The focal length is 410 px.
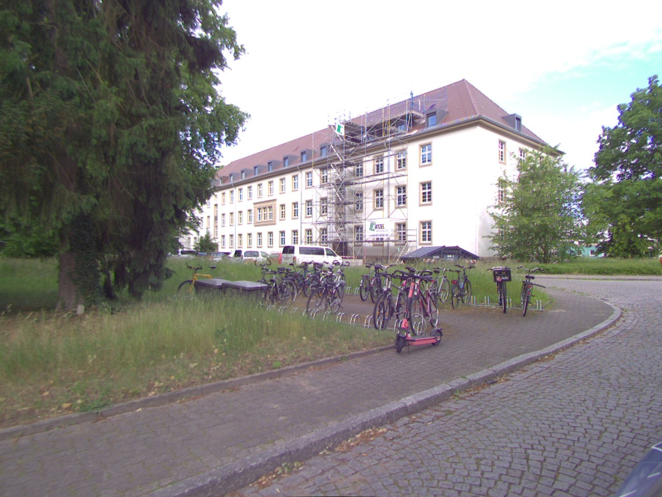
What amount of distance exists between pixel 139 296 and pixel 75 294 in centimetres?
165

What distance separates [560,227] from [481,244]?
6592 millimetres

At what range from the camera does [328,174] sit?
48173 mm

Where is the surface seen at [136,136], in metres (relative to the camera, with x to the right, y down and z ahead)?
(-3.10, -1.72, 6.56)

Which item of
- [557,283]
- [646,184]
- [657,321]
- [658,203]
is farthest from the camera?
[658,203]

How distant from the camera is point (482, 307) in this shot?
10.6 metres

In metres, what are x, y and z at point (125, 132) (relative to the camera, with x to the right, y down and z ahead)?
(-3.25, -1.78, 6.54)

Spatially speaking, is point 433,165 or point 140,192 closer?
point 140,192

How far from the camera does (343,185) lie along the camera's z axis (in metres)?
46.3

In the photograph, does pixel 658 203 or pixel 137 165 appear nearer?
pixel 137 165

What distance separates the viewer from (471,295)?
11.9 metres

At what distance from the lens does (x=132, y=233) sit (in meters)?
10.2

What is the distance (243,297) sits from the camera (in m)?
7.88

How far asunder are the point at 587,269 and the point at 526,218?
4.87 m

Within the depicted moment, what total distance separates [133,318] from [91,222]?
292cm

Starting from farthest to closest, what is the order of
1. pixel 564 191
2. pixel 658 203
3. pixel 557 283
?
pixel 658 203, pixel 564 191, pixel 557 283

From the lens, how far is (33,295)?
1208 centimetres

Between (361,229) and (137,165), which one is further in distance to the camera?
(361,229)

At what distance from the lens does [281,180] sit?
5594cm

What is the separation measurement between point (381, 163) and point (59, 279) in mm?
38301

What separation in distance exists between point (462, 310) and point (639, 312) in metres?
4.90

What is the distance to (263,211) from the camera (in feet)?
195

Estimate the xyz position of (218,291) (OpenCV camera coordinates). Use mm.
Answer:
(-2294, 846, 8419)
